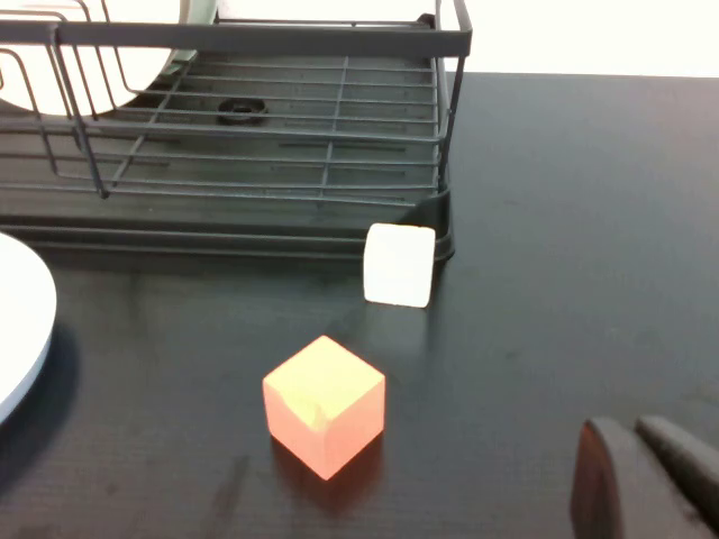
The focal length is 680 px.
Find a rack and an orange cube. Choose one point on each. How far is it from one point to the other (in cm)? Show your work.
Rack: pixel (281, 39), depth ≈ 34.1 cm
Orange cube: pixel (324, 404), depth ≈ 28.5 cm
Difference across the image ≈ 17.4 cm
Depth difference = 34.1 − 28.5 = 5.6 cm
Total distance = √(difference across the image² + depth difference²) = √(17.4² + 5.6²) = 18.3 cm
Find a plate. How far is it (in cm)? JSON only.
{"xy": [17, 326], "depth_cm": 34.4}
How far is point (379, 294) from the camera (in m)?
0.39
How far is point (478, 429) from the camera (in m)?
0.33
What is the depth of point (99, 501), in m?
0.29
